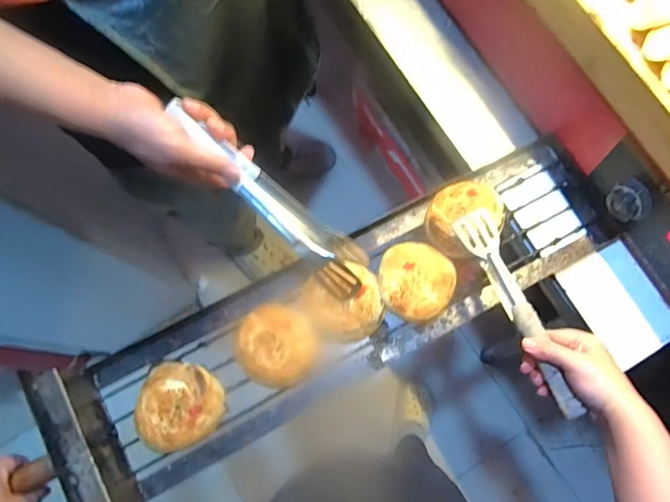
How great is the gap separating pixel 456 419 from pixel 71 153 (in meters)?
1.194

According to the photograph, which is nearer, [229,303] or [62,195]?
[229,303]

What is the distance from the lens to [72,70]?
47.1cm

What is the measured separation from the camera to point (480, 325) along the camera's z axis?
1.317 m

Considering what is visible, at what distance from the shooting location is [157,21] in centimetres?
49.3

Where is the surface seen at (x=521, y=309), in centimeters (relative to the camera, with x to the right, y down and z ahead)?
(20.9, 6.7, 47.9)

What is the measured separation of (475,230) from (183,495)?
3.740 ft

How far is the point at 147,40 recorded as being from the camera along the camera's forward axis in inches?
19.58

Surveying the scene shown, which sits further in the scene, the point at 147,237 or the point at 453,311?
the point at 147,237

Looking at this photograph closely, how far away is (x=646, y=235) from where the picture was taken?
0.546 metres

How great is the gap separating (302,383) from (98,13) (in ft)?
1.421

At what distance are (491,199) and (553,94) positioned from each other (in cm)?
17.4

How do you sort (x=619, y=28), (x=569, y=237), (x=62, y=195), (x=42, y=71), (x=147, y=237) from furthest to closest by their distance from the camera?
(x=147, y=237) > (x=62, y=195) > (x=569, y=237) > (x=619, y=28) > (x=42, y=71)

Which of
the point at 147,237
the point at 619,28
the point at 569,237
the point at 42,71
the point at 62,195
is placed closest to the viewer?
the point at 42,71

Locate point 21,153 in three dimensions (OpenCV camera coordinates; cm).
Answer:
(-53.2, -15.8, 86.0)

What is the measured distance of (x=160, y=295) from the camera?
135.1 cm

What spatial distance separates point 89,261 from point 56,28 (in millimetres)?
756

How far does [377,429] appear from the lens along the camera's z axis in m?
1.267

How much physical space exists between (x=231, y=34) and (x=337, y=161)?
3.488ft

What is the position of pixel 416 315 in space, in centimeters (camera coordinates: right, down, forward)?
(10.2, 8.1, 53.8)

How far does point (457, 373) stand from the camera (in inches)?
52.69

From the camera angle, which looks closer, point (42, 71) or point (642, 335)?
point (42, 71)

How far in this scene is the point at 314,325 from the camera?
0.536m
